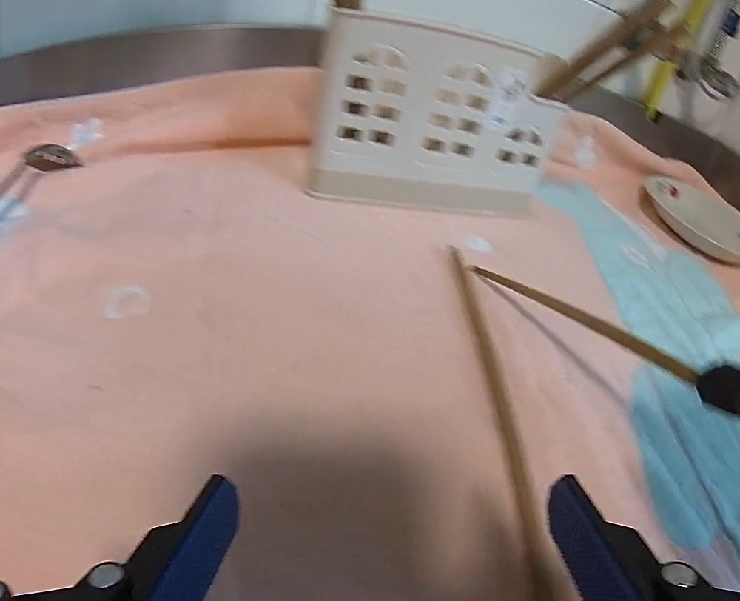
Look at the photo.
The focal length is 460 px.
> What's the camera depth reading for the holder at (x=434, y=126)? A rough figure will do.
0.31m
> Where along the depth axis is pixel (x=98, y=41), counting from the camera? A rough figure will do.
0.32m
> From where this photo was taken, how far away is pixel (x=112, y=363)? A rough figure will do.
0.19m
> What's the distance from my viewpoint to pixel (x=172, y=282)? A rough figure will do.
0.24m
